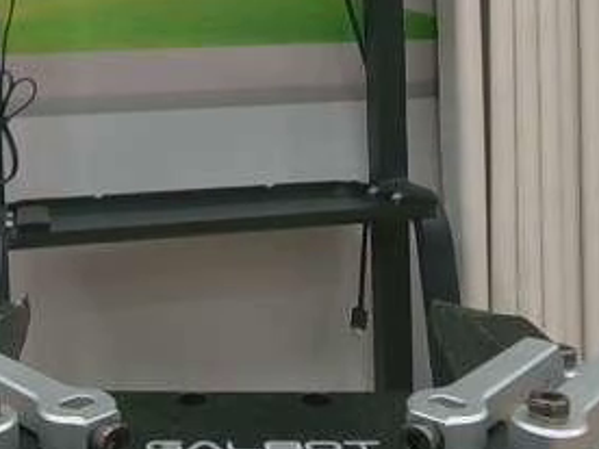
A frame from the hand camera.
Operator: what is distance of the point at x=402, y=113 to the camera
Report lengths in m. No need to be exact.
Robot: 1.14 m
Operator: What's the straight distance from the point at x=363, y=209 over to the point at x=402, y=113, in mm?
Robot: 235 mm
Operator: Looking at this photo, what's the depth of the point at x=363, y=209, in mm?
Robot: 960 mm
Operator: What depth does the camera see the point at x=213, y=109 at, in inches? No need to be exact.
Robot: 47 in
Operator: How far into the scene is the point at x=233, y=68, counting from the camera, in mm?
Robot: 1190 mm
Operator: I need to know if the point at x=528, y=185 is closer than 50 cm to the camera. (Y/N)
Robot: N
